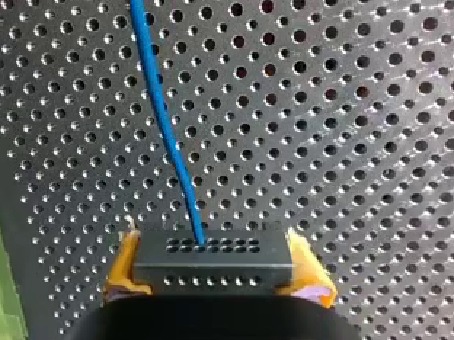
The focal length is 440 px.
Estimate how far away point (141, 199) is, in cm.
35.5
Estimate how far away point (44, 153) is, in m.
0.352
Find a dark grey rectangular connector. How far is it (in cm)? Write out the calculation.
Position in the image: (242, 265)
Endpoints: (136, 259), (290, 259)
Size in pixels = 290 - 136 = 154 px
Real size ≈ 4.0 cm
Depth = focal length × real size / size in pixels = 440 × 4.0 / 154 = 11.4 cm
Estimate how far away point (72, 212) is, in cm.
37.1
